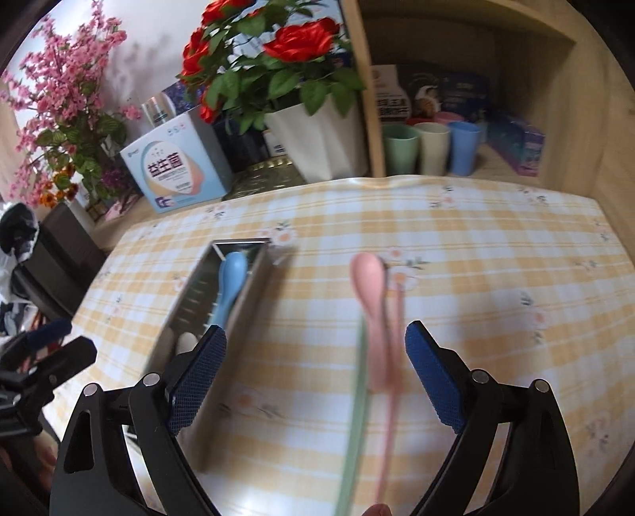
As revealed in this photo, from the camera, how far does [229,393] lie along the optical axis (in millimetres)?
213

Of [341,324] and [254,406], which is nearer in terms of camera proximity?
[254,406]

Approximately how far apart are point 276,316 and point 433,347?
20.5 cm

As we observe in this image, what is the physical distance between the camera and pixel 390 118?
470mm

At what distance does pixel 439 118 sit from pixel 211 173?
52.7cm

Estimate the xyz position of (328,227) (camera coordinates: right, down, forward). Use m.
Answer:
(0.022, -0.052, 0.351)

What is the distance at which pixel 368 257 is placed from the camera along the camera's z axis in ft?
0.879

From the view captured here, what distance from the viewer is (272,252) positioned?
34.3 cm

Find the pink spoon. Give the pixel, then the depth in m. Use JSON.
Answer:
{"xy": [371, 293], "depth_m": 0.252}

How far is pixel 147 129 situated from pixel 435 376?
1091 millimetres

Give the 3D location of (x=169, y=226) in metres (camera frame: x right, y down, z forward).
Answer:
(-0.328, -0.086, 0.486)

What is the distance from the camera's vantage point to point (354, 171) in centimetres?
41.8

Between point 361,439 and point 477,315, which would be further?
point 477,315

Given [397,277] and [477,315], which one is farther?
[397,277]

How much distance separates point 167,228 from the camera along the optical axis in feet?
1.585

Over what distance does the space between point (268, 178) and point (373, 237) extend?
36.2cm

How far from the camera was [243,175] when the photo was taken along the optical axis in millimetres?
614

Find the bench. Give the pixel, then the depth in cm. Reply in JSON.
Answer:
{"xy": [495, 278], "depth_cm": 22.9}

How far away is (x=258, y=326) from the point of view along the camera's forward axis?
264 mm
